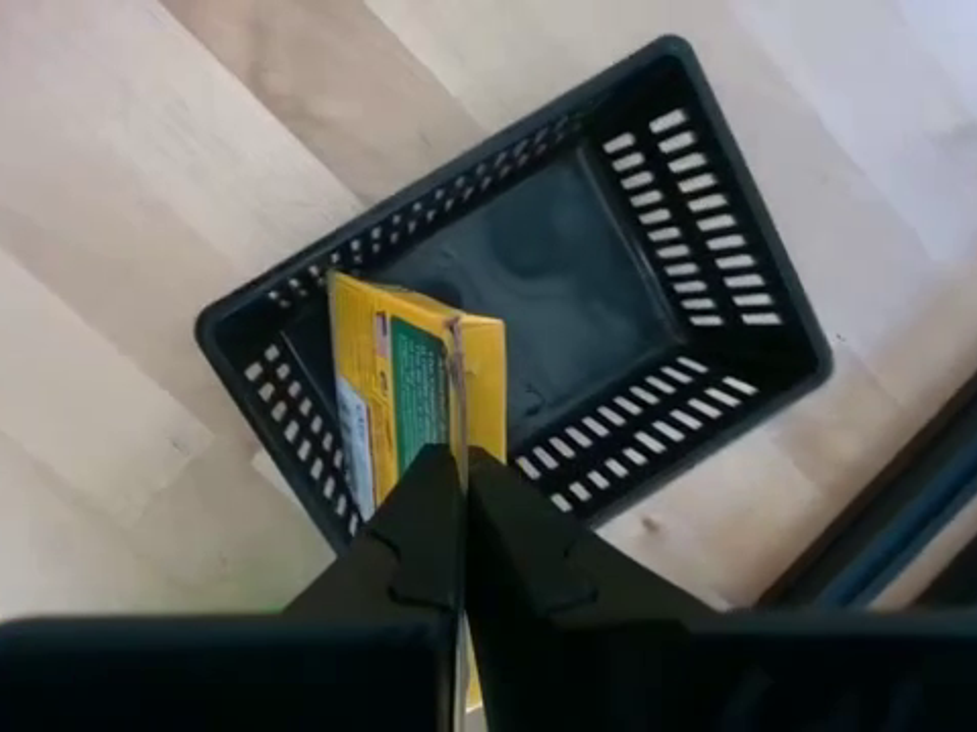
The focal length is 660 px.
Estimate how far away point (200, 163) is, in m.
0.218
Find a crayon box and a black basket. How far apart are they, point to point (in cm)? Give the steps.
Crayon box: pixel (418, 387), depth ≈ 12.6 cm
Black basket: pixel (727, 367), depth ≈ 22.7 cm
Gap across the image ≈ 11.0 cm
Depth gap = 22.7 - 12.6 = 10.1 cm
Distance = sqrt(gap across the image^2 + depth gap^2) = sqrt(11.0^2 + 10.1^2) = 14.9 cm
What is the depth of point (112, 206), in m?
0.216
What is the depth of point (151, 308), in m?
0.222
